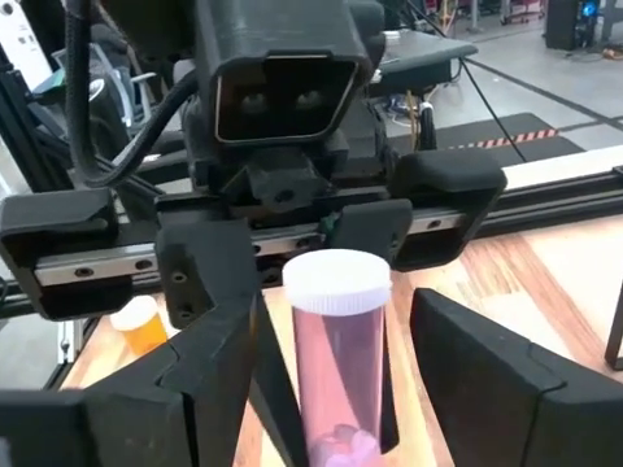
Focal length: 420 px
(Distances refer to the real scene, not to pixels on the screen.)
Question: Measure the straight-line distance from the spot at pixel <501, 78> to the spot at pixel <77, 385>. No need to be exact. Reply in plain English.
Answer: About 4.30 m.

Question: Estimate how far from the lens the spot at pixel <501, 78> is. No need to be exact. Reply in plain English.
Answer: Roughly 3.90 m from the viewpoint.

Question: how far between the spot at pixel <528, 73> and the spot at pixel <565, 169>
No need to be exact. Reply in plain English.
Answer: approx 3.86 m

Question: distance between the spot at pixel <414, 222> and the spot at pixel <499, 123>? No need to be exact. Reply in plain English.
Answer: Around 3.06 m, point to point.

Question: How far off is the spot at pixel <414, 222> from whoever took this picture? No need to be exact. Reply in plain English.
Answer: Around 0.18 m.

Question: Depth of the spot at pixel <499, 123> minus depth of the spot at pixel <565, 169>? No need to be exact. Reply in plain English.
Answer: Roughly 2.27 m.

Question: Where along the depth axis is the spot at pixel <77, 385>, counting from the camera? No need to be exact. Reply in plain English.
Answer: Around 0.43 m.

